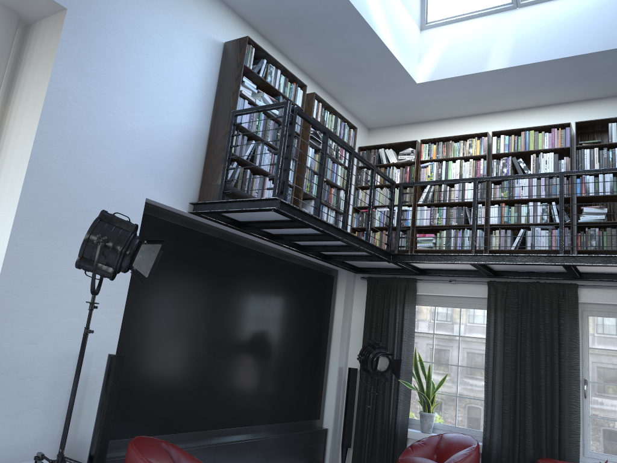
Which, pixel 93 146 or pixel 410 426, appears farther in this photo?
pixel 410 426

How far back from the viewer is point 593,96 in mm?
6089

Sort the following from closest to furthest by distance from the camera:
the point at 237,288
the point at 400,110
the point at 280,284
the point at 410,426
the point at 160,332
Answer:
the point at 160,332 → the point at 237,288 → the point at 280,284 → the point at 410,426 → the point at 400,110

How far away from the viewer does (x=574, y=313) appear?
18.3 feet

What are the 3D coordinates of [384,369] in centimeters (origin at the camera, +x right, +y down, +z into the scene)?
(84, 177, 595)

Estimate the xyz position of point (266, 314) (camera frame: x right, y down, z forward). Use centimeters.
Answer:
(-45, 112, 571)

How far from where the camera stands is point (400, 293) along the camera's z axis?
6676mm

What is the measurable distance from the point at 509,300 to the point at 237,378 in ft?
10.1

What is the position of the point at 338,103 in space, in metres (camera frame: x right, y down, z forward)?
(0.39, -1.39, 6.97)

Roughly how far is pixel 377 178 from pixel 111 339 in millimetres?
4183

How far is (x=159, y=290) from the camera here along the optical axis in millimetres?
4506

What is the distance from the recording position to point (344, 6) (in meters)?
5.00

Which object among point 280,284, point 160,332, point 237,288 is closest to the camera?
point 160,332

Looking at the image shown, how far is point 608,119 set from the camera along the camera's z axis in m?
5.75

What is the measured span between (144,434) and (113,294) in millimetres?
1236

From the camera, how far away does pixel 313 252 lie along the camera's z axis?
20.4 feet

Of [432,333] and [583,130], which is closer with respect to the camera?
[583,130]

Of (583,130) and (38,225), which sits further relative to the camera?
(583,130)

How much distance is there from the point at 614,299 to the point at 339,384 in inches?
129

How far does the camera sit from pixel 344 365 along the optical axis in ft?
22.5

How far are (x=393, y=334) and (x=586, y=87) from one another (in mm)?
3584

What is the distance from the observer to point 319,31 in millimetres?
5445

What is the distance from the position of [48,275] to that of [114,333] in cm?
69
